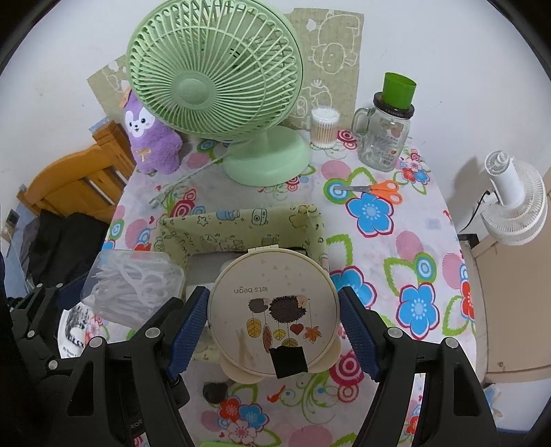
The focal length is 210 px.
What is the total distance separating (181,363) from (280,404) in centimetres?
22.1

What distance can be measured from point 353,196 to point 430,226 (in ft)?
0.510

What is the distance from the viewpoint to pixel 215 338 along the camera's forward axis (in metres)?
0.106

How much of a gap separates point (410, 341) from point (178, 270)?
0.147 m

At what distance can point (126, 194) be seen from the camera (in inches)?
16.36

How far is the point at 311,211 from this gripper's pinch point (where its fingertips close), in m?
0.114

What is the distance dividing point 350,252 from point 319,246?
115 millimetres

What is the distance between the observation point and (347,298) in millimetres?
101

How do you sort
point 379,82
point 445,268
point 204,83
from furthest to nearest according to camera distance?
point 379,82 → point 445,268 → point 204,83

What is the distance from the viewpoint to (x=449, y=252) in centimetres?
27.2

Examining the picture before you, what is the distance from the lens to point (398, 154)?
313mm

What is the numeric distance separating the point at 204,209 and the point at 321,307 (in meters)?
0.304

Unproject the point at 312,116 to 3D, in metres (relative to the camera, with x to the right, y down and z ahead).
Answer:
(0.073, -0.228, 0.356)

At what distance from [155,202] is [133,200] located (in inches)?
2.99

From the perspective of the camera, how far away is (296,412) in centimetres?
20.1

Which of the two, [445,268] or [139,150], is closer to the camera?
[445,268]

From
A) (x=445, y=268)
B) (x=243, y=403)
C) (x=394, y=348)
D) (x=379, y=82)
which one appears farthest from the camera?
(x=379, y=82)

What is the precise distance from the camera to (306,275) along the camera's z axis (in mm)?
116

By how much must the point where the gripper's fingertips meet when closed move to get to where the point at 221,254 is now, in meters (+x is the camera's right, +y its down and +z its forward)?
(-0.078, -0.009, 0.175)

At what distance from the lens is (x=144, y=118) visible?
316mm

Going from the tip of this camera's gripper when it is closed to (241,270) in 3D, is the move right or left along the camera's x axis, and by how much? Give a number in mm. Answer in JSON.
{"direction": "left", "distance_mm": 19}

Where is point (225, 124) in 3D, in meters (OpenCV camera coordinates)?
(-0.057, -0.130, 0.221)

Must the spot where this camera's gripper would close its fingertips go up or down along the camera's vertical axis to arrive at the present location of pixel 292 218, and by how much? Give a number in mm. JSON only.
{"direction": "up", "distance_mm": 55}

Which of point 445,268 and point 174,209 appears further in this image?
point 174,209

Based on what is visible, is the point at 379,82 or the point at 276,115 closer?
the point at 276,115

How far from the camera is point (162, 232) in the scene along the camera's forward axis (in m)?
0.237

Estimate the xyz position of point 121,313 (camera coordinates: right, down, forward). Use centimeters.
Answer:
(-11.3, 5.8, 12.0)
